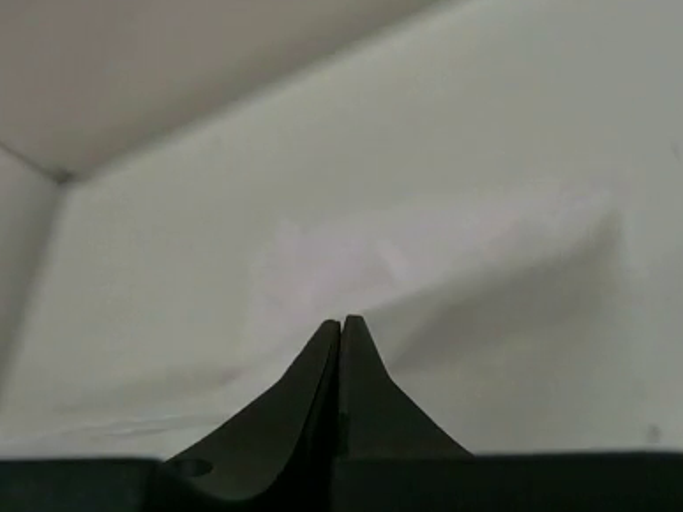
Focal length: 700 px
Looking through the camera, the point at (43, 338) is about thirty-four inches away.
The camera's distance to the point at (457, 373) comes out to nineteen inches.
The camera is separated from the point at (583, 412) by sixteen inches.
In terms of distance to the camera, between the point at (223, 382) and the point at (78, 203) the larger belongs to the point at (78, 203).
Looking through the camera, the point at (445, 412) is about nineteen inches away.
The point at (487, 191) is at a depth of twenty-one inches.
Taking depth into account, the point at (43, 338) and the point at (78, 203) are eight inches apart.
